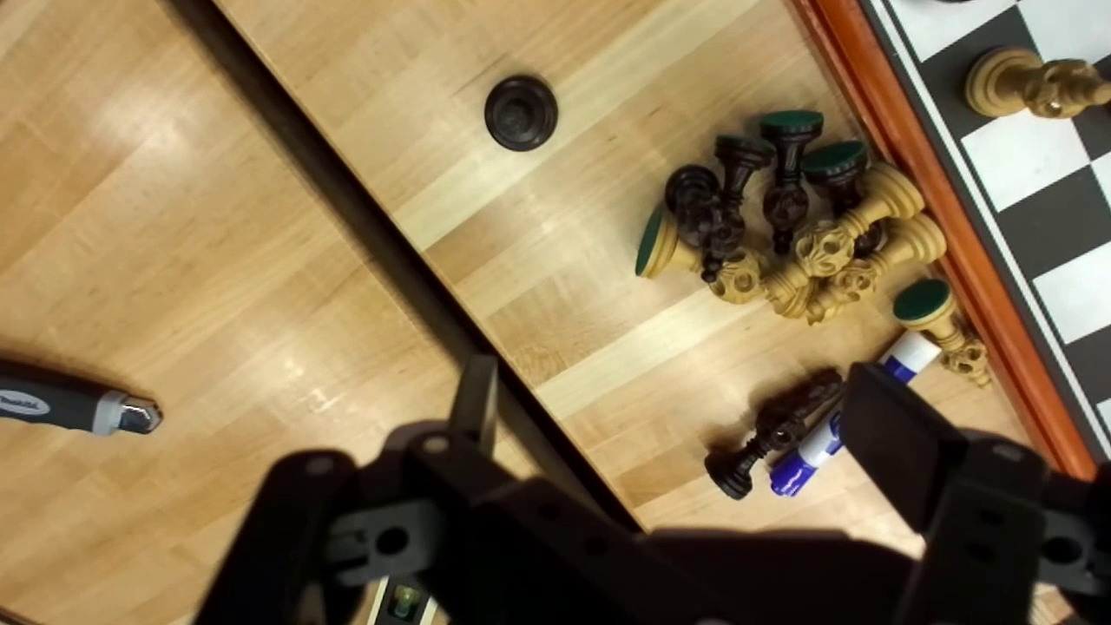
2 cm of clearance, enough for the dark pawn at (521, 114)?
no
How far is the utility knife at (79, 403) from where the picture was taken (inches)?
approx. 15.8 in
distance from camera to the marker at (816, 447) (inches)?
approx. 13.9 in
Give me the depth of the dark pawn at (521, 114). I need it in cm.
approx. 31.2 cm
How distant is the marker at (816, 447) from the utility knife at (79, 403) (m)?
approx. 0.448 m
